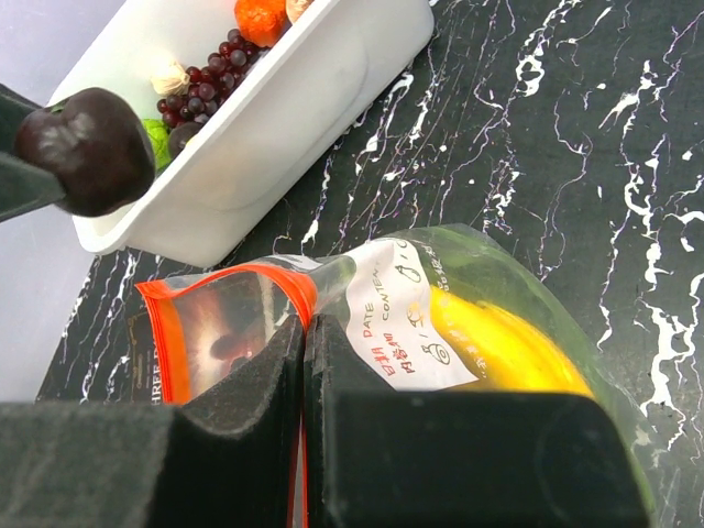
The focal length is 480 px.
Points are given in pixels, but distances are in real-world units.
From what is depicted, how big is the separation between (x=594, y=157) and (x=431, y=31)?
0.22 metres

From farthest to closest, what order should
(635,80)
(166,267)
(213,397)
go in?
1. (166,267)
2. (635,80)
3. (213,397)

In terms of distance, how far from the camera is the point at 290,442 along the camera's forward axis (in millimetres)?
105

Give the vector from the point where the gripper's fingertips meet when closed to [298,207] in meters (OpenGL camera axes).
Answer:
(-0.045, 0.080, -0.371)

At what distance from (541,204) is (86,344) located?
59.1cm

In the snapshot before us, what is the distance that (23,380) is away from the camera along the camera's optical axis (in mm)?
683

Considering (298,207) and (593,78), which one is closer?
(593,78)

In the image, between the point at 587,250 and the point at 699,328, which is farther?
the point at 587,250

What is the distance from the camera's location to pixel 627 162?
1.203ft

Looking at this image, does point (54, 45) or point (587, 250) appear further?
point (54, 45)

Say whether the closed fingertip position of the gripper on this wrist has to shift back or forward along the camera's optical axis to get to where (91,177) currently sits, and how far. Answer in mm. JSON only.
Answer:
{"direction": "forward", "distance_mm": 75}

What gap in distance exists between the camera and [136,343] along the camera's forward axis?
0.56m

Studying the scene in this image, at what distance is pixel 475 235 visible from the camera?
15.49 inches

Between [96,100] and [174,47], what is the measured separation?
451 millimetres

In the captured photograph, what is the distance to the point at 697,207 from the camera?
0.33 meters

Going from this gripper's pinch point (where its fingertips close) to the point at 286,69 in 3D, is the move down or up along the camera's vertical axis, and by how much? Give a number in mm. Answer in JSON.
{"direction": "up", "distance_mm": 183}

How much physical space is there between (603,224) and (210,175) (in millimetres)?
329

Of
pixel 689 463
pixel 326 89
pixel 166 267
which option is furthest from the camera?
pixel 166 267

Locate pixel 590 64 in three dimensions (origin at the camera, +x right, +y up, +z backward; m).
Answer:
(0.200, 0.168, -0.408)

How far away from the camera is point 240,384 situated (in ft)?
0.30

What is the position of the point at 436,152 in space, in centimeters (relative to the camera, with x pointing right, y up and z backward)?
(7.9, 10.5, -45.6)

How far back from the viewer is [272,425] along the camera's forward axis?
0.256 ft

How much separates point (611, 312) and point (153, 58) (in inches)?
23.52

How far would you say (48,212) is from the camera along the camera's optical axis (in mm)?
670

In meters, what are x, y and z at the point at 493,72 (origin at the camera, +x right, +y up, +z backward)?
(0.132, 0.180, -0.453)

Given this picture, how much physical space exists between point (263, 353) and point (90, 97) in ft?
0.61

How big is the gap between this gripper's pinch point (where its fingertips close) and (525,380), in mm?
111
